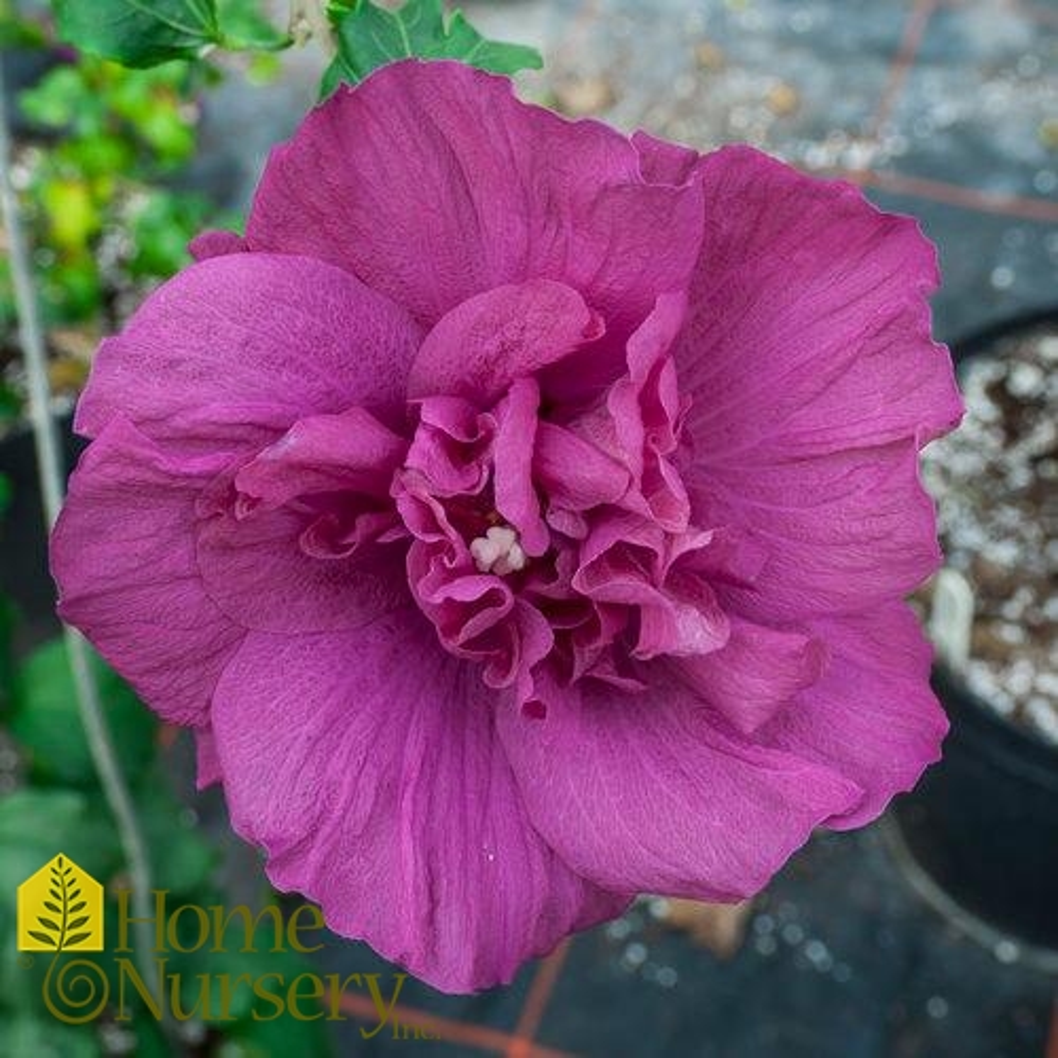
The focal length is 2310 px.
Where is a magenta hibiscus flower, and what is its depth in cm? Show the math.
Pixel: (523, 519)
Endpoints: (53, 551), (917, 487)
Size in pixels = √((917 - 53)² + (551 - 487)²) = 866 px
Real size ≈ 9.5 cm
Distance = focal length · real size / size in pixels = 2310 · 9.5 / 866 = 25.3 cm
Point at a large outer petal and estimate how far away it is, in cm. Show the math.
Pixel: (811, 386)
Endpoints: (777, 161), (841, 610)
Size in pixels = √((841 - 777)² + (610 - 161)²) = 454 px
Real size ≈ 5.0 cm
Distance = focal length · real size / size in pixels = 2310 · 5.0 / 454 = 25.4 cm
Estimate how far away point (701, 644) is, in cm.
25.1
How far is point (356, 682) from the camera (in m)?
0.260
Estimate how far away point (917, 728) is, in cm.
26.3
